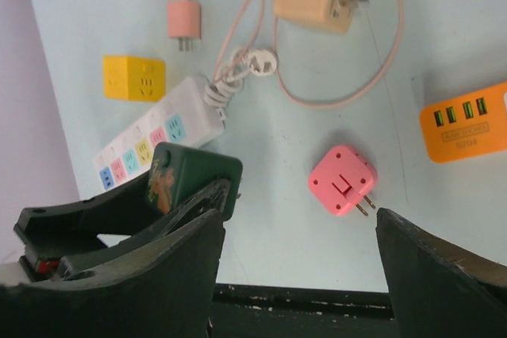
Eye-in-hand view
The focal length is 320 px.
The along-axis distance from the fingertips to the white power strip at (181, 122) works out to 242 mm.
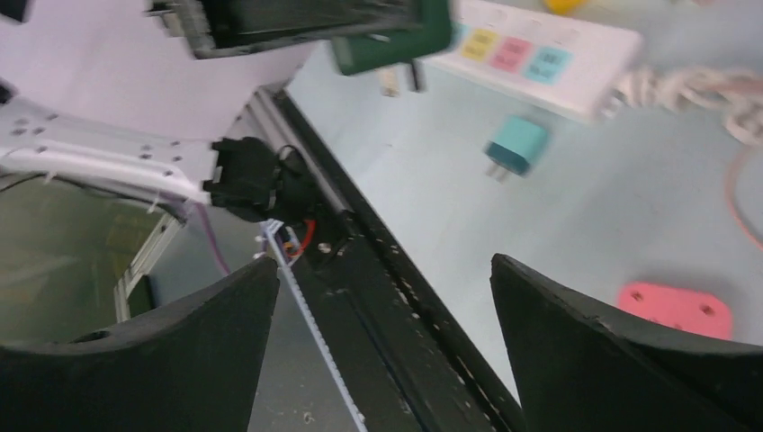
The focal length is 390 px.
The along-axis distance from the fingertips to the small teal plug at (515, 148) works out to 193 mm.
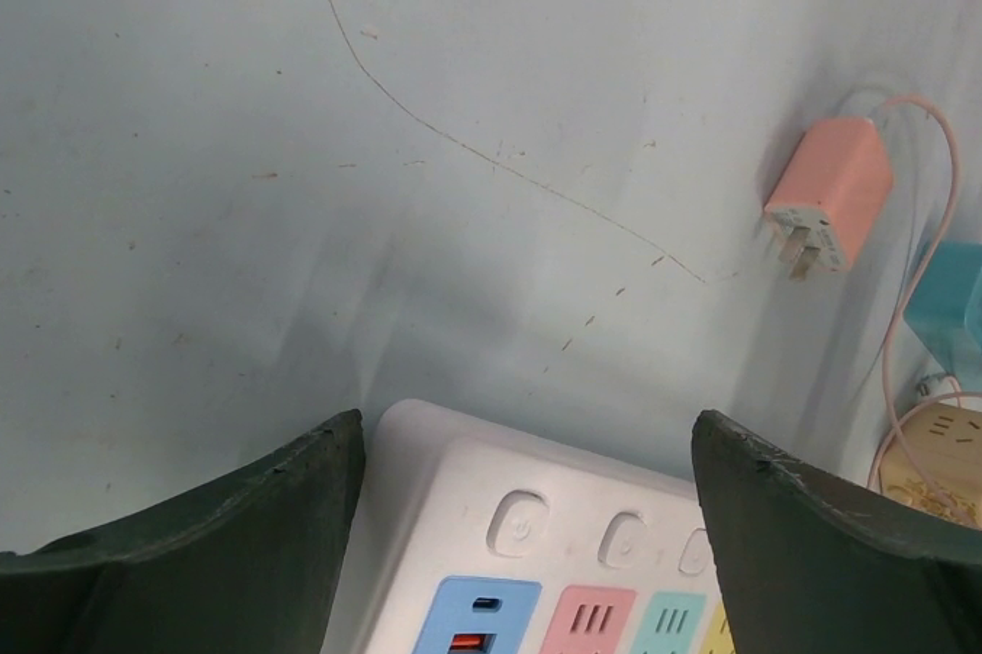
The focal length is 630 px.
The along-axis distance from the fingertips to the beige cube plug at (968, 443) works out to 101 mm.
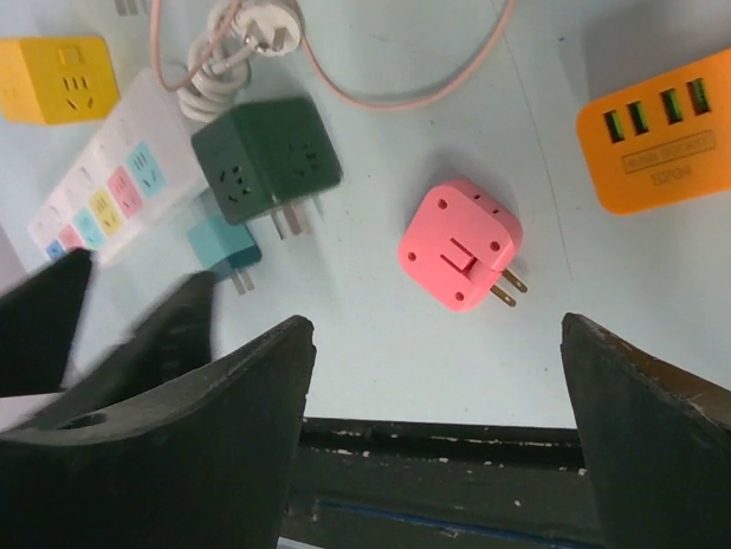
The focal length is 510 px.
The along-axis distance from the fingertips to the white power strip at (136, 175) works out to 209 mm.
